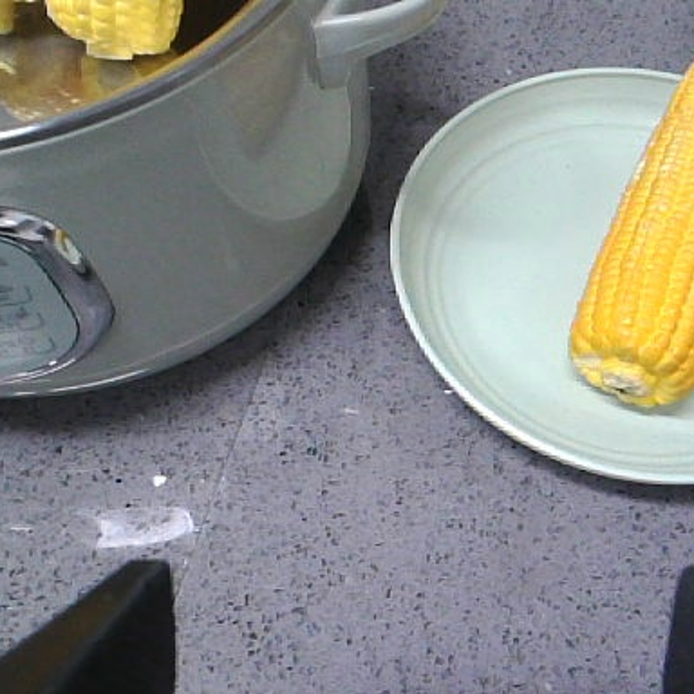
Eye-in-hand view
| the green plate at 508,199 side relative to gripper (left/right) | Right. |
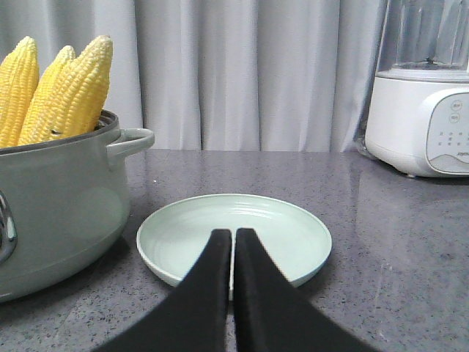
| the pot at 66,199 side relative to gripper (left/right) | Left. |
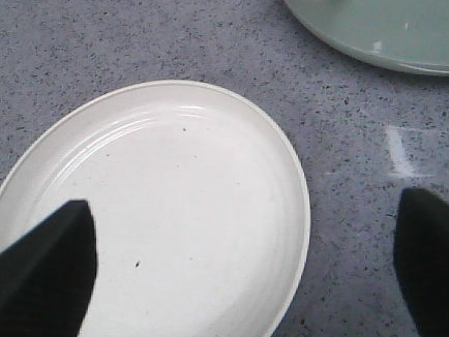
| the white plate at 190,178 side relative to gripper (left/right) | Left. |
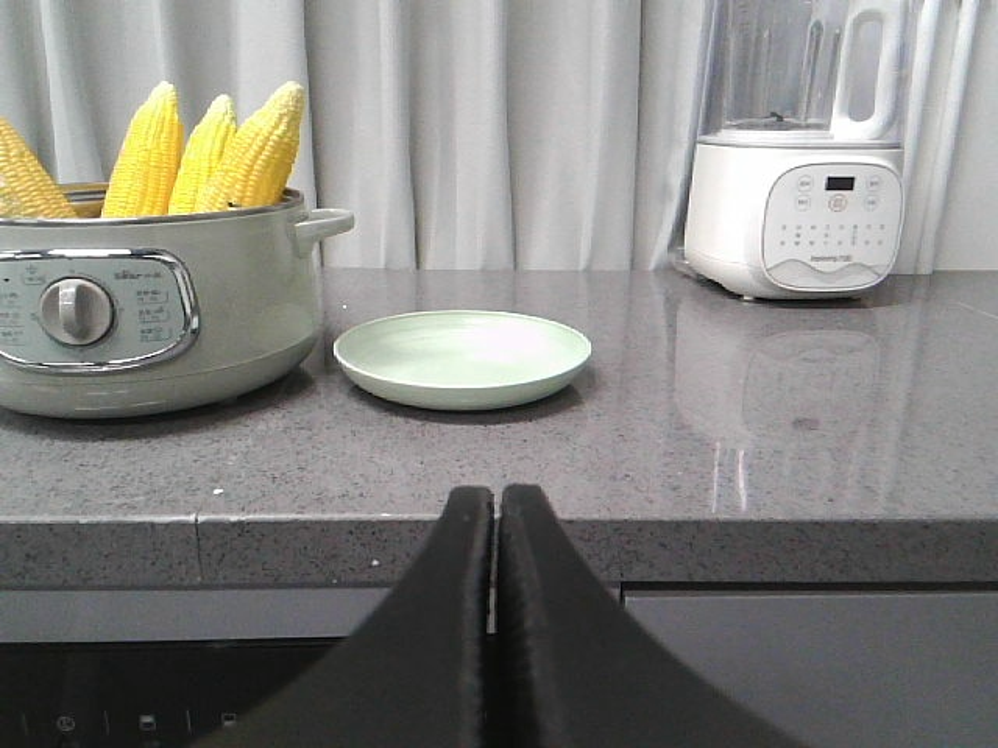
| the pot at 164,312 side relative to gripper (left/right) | Left. |
